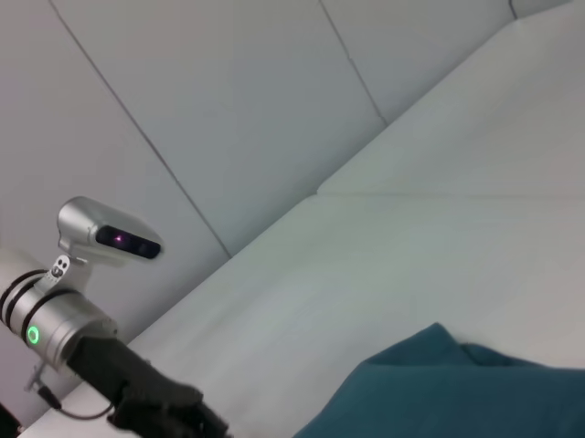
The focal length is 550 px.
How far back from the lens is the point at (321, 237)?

The point at (321, 237) is at a depth of 30.7 in.

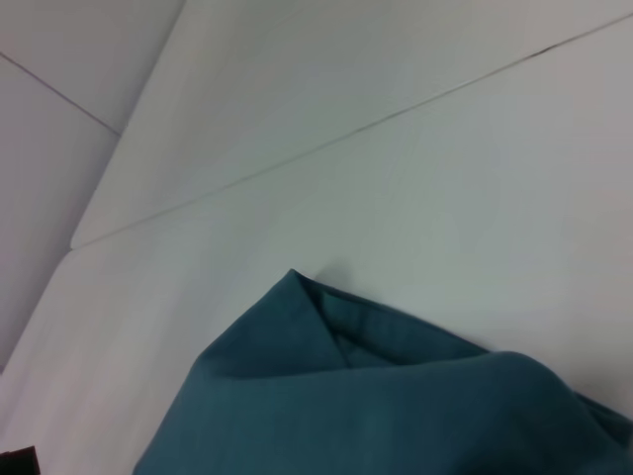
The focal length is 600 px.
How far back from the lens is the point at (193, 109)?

The point at (193, 109) is at a depth of 30.3 in.

